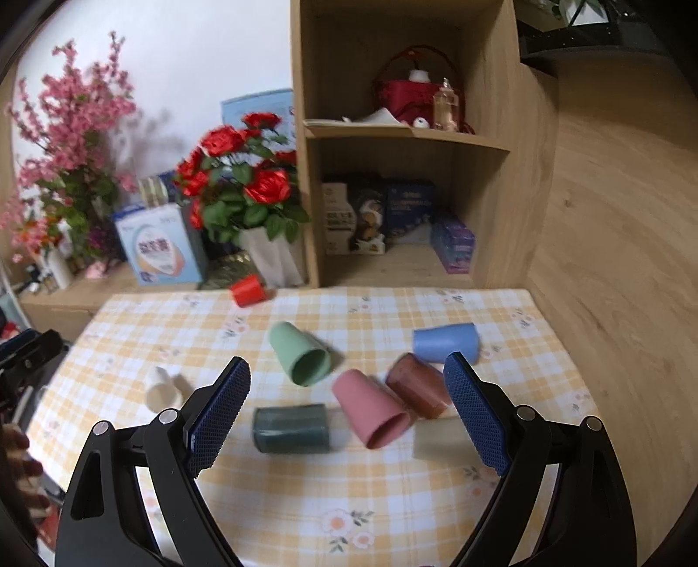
Splitting the image with a vertical line between the white cup seen at column 163, row 394 and the pink cup seen at column 379, row 420, is the white cup seen at column 163, row 394 in the left or right part? Format: JSON
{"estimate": "left"}
Suppose the white cup seen at column 163, row 394 is dragged straight away from the blue cup seen at column 432, row 345. Which way does it move in the camera's view, right or left? Format: JSON
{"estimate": "left"}
In the camera's image, would moving the green cup seen at column 313, row 361 straight to the left head it toward the blue cup seen at column 432, row 345? Format: JSON
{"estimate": "no"}
To drag a selection box from the center of the red cup seen at column 248, row 292 to the center of the white cup seen at column 163, row 394 in top-origin pixel coordinates, would the y displacement be positive or negative? Format: JSON
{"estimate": "positive"}
